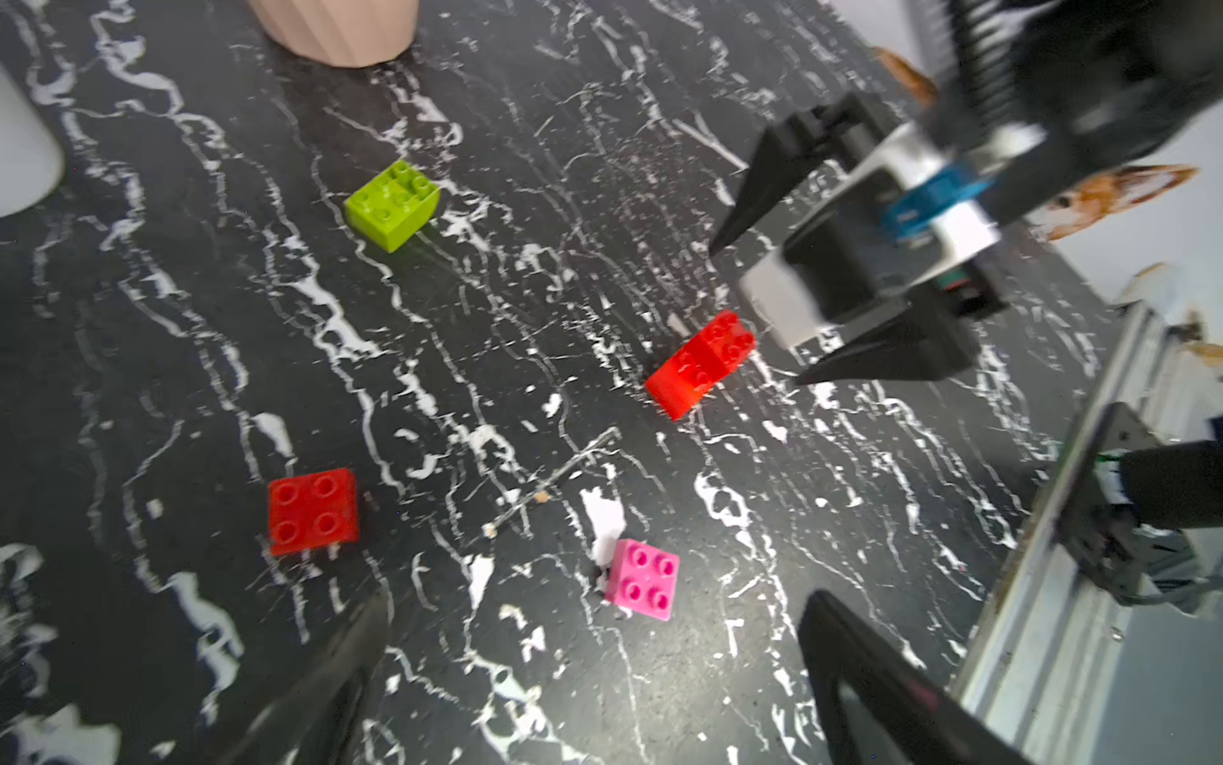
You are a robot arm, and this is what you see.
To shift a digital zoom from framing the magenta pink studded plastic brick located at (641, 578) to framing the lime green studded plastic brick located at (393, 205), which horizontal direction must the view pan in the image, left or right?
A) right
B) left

B

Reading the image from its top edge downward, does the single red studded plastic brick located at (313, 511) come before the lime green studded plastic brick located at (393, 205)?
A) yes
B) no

B

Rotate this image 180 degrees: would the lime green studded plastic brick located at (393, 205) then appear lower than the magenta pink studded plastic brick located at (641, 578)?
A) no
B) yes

B

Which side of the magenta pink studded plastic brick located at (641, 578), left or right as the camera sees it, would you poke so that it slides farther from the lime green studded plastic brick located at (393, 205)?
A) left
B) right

A

